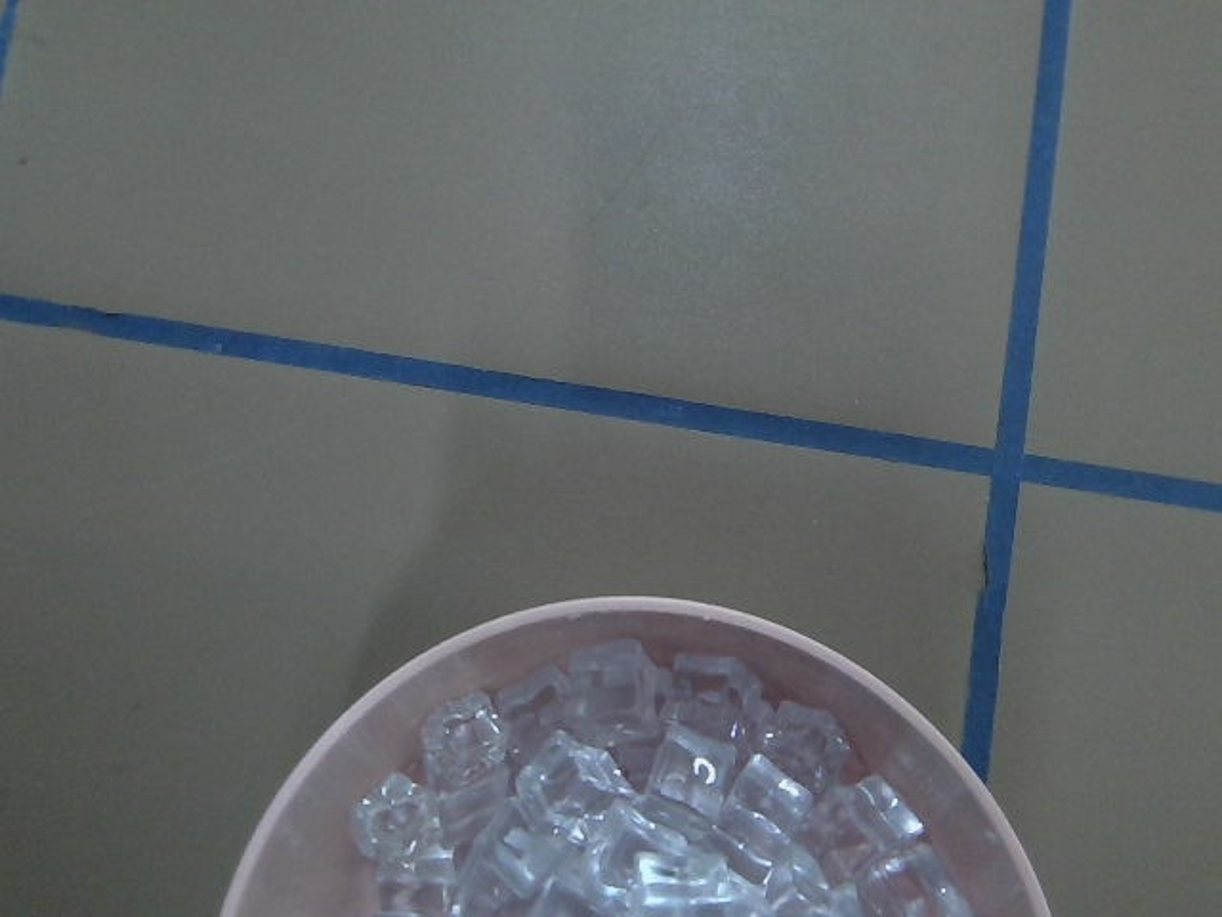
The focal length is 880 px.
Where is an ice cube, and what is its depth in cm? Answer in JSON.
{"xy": [464, 734], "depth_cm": 26.1}
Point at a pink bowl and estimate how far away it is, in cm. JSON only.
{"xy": [302, 870], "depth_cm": 23.6}
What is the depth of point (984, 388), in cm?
31.8
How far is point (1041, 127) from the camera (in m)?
0.330
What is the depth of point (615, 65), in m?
0.339
